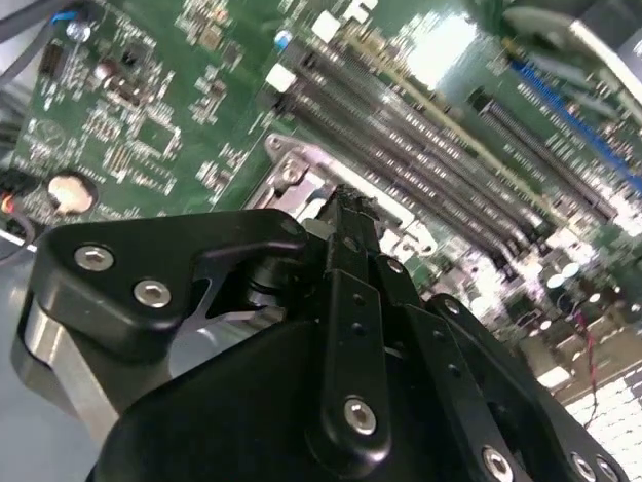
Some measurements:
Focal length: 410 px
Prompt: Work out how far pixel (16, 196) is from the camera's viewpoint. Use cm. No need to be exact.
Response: 18 centimeters

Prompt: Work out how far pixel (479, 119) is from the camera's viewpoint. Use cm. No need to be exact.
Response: 17 centimeters

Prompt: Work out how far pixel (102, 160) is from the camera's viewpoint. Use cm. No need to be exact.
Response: 19 centimeters

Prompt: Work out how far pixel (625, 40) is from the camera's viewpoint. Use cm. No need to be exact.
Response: 10 centimeters

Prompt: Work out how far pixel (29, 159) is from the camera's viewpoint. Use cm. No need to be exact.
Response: 19 centimeters

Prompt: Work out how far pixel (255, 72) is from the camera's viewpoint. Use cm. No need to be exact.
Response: 17 centimeters

